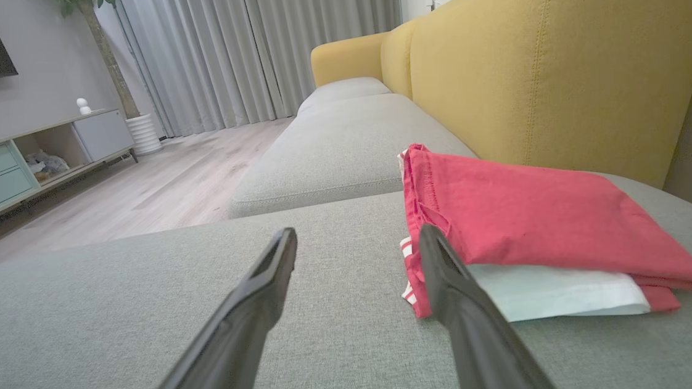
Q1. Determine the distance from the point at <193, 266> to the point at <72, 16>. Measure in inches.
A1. 144.3 in.

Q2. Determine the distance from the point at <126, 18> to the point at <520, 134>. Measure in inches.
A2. 164.5 in.

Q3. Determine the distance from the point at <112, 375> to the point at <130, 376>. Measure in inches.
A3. 0.6 in.

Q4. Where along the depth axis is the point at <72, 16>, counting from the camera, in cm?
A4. 269.7 cm.

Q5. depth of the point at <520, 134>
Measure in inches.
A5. 21.3 in.

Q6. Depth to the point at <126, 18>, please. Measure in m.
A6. 3.272 m.

